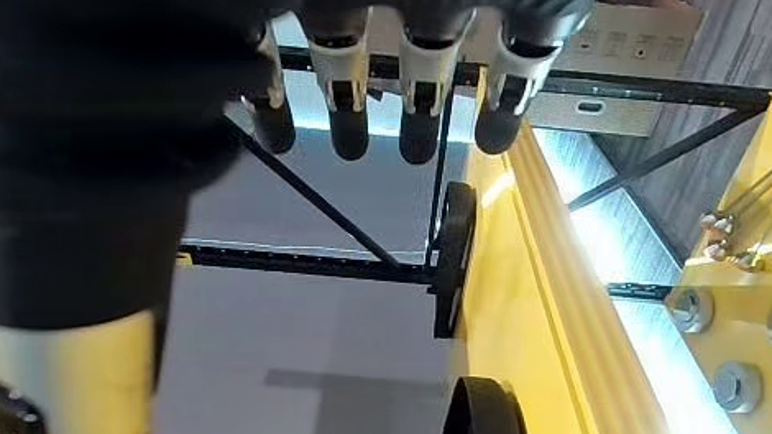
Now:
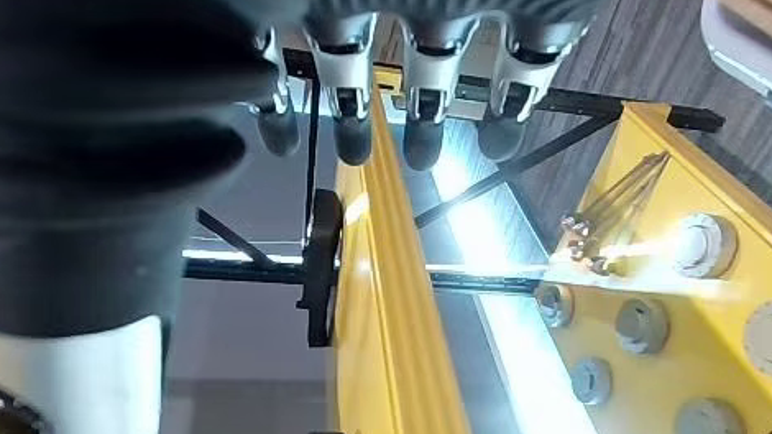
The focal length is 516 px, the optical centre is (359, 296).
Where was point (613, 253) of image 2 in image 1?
[762, 249]
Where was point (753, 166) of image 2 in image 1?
out of view
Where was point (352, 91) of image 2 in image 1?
on the gripper
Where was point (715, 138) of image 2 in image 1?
out of view
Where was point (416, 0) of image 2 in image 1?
on the gripper
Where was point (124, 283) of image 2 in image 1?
on the gripper
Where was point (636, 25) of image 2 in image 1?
out of view
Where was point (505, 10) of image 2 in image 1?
on the gripper
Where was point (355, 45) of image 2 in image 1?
on the gripper
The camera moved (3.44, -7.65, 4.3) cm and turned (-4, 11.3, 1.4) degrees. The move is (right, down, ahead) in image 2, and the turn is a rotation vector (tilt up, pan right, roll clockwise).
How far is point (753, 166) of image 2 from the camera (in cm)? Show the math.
In image 1: out of view, so can't triangulate
Depth by eye ≈ 85.1 cm
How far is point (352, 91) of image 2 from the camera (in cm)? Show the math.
In image 1: it moves with the camera, so can't triangulate
Depth by eye ≈ 14.8 cm
